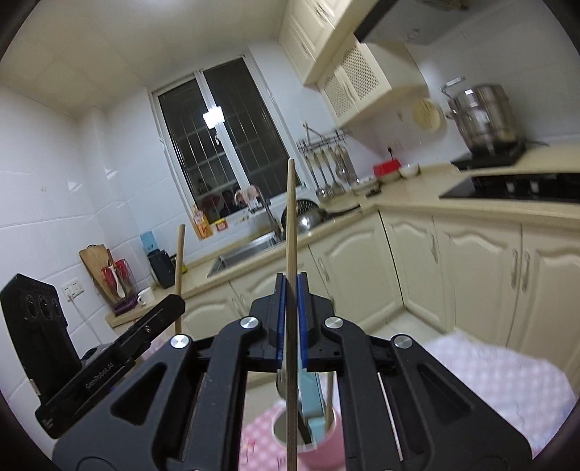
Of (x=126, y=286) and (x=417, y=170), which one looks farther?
(x=417, y=170)

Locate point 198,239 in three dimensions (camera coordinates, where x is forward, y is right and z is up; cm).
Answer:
(155.6, -68.9, -11.9)

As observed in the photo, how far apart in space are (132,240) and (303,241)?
121.9 cm

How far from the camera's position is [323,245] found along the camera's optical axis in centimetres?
111.7

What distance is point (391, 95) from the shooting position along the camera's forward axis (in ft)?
3.460

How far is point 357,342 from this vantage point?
0.067 metres

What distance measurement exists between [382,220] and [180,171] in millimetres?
1469

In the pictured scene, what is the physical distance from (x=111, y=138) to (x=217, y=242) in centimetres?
127.6

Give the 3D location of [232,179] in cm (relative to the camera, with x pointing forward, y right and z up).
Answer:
(164.9, -45.1, 33.0)

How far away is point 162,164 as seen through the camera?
4.746ft

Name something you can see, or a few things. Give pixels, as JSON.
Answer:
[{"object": "checked tablecloth", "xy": [508, 377]}]

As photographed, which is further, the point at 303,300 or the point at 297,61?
the point at 297,61

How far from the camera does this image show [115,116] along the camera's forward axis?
1273mm

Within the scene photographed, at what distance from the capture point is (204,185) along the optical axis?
1.610m

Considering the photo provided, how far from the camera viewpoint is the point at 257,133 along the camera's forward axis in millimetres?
1648

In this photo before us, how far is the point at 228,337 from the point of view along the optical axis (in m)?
0.068

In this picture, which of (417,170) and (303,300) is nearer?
(303,300)

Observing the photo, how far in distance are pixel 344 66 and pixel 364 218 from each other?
38.45 inches
